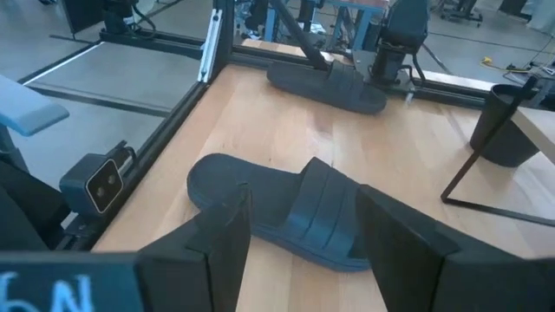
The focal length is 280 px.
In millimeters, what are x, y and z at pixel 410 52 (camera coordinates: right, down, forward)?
(270, -208, 569)

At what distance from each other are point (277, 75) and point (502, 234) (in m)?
0.439

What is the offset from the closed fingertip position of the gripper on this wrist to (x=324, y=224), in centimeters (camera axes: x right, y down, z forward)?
(3.4, 4.7, 15.6)

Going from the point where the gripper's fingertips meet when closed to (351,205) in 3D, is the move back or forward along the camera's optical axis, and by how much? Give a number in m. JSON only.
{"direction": "forward", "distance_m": 0.179}

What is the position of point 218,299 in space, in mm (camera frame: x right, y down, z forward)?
(-15, 37, 73)

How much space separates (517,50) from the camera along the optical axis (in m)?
4.265

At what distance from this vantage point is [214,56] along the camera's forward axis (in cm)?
58.6

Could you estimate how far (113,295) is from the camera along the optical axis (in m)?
0.036

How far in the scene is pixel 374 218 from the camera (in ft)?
0.294

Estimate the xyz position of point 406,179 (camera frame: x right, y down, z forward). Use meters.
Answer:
(0.186, 0.035, 0.406)

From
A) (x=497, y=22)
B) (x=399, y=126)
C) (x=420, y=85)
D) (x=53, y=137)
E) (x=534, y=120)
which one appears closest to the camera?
(x=534, y=120)

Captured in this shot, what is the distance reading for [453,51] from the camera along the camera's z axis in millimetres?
3901

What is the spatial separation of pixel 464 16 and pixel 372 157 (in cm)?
576.0

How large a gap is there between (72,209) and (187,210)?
107mm

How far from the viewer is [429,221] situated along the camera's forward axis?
0.249 feet

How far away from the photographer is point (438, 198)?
384 mm

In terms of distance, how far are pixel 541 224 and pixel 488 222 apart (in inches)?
3.04

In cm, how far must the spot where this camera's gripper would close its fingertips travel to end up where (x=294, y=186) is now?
21.4

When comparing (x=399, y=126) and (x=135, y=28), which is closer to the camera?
(x=399, y=126)

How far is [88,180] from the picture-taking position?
254 mm

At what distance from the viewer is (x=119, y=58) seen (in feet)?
7.525

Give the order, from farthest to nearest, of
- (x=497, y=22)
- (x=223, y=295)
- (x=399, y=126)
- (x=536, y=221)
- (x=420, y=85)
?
(x=497, y=22), (x=420, y=85), (x=399, y=126), (x=536, y=221), (x=223, y=295)

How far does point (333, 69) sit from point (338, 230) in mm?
356

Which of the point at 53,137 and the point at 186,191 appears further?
the point at 53,137

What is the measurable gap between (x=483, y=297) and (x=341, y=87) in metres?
0.507

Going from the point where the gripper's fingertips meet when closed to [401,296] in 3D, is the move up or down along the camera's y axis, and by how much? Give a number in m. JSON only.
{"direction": "down", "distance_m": 0.020}

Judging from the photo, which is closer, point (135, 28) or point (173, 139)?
point (173, 139)
